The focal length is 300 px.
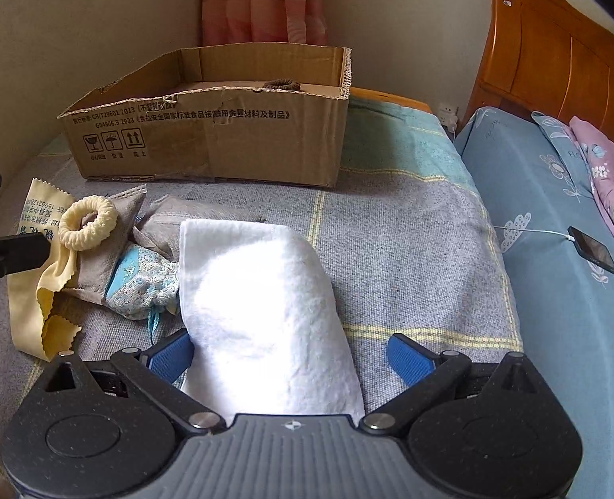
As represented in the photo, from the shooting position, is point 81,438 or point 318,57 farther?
point 318,57

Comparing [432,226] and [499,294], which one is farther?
[432,226]

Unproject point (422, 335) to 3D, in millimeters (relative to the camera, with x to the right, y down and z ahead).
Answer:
(64, 47, 151)

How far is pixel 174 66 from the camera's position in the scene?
1.119ft

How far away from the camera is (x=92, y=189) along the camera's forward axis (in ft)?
0.728

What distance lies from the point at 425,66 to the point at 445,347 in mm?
1196

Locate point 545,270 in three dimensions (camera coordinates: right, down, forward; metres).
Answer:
(0.479, 0.034, 0.452)

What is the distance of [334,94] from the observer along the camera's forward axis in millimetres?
346

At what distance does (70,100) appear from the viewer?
1.059 feet

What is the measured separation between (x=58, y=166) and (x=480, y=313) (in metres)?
0.444

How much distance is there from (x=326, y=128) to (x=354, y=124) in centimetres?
14.6

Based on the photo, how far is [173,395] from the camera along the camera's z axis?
6.1 cm

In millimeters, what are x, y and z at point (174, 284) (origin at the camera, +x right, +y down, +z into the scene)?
(-66, 17, 136)

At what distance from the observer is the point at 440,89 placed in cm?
101.4

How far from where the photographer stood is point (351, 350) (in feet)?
0.483

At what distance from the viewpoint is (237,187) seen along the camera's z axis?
0.737 ft

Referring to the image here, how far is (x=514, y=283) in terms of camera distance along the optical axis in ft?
1.803

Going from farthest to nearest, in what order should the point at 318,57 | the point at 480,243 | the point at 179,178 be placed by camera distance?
1. the point at 318,57
2. the point at 179,178
3. the point at 480,243

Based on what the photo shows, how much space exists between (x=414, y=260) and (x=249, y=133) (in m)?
0.141

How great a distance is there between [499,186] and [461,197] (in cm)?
61.7

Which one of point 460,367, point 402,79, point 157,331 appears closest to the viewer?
point 460,367

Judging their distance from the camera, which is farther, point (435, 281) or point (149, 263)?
point (435, 281)
